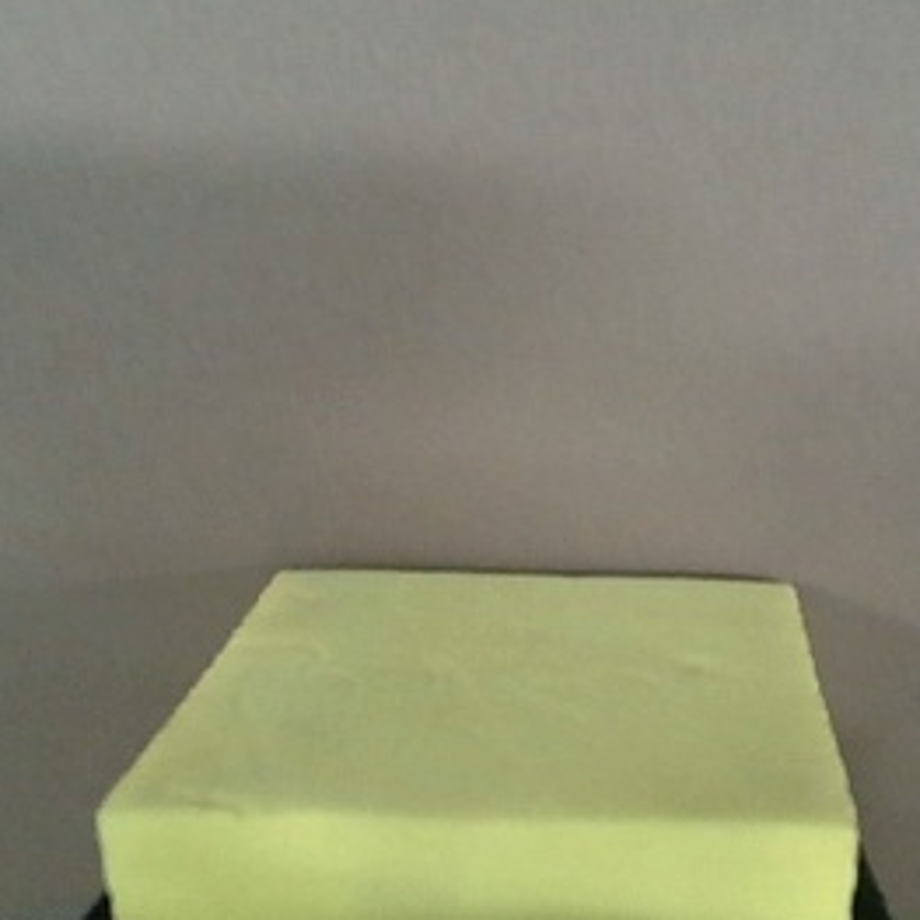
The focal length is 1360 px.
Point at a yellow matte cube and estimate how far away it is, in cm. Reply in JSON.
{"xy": [477, 862], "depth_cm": 11.2}
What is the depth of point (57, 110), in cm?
15.8
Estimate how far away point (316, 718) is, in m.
0.129
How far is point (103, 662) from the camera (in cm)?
17.3
